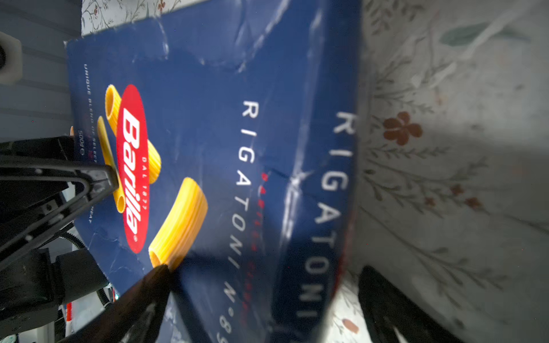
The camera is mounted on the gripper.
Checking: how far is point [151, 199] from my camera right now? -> about 106 millimeters
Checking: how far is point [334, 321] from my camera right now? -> about 111 millimeters
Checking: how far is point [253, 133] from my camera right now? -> about 61 millimeters
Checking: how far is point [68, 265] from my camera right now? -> about 262 millimeters
